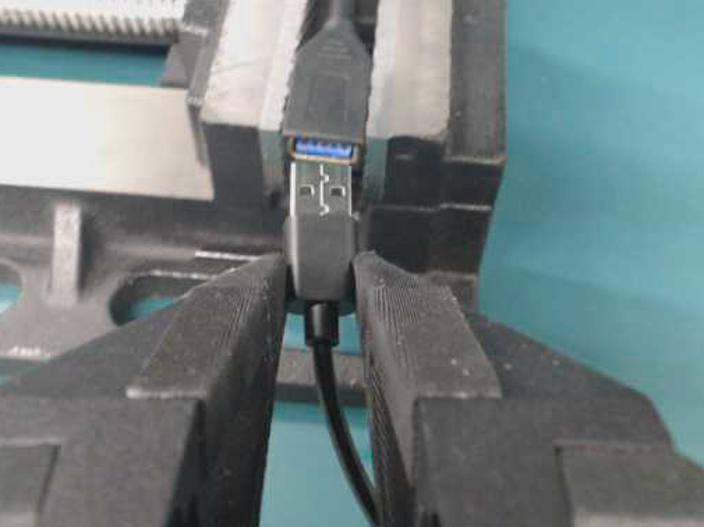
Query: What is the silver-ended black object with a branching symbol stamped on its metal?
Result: It is a USB plug on a black cable.
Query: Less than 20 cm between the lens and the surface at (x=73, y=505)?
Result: Yes.
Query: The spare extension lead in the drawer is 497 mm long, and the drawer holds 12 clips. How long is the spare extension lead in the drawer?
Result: 497 mm
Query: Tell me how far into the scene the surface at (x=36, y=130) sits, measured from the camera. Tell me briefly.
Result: Around 20.9 cm.
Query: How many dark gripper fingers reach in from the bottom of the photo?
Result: There are two gripper fingers.
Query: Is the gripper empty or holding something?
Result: Holding something
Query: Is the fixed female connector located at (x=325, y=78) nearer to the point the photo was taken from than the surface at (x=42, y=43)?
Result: Yes.
